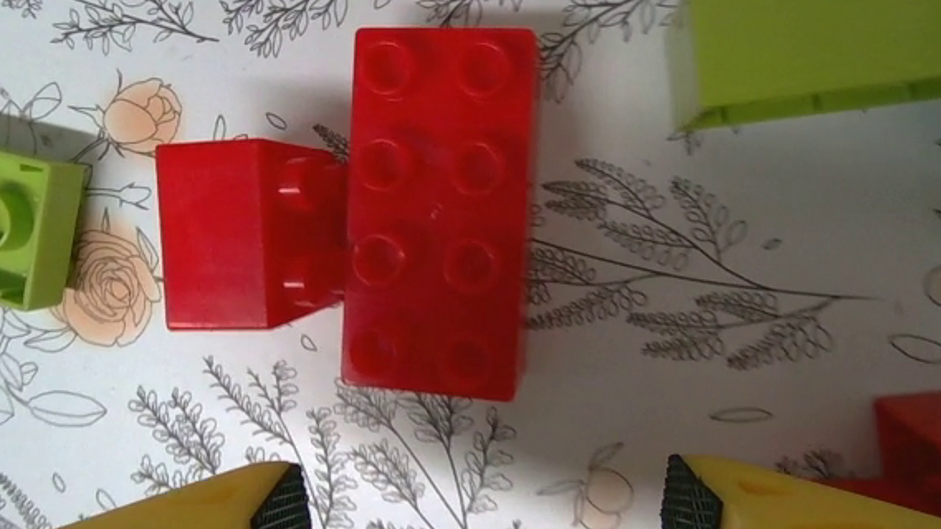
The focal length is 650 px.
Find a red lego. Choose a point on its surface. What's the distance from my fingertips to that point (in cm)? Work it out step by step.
Where the fingertips would meet: at (486, 488), depth ≈ 9.3 cm
Red lego: at (445, 95), depth ≈ 10.9 cm
Forward = object depth − fingertip depth = 10.9 − 9.3 = 1.6 cm
Right of the fingertips ≈ -0.7 cm
Down from the fingertips ≈ -6.0 cm
Total distance = √(forward² + right² + down²) = √(1.6² + (-0.7)² + (-6.0)²) = 6.2 cm
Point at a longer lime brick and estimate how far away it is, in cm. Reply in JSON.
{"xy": [12, 209], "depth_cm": 13.5}
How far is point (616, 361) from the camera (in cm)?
12.6
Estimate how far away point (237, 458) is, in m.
0.142
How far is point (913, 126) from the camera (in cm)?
11.5
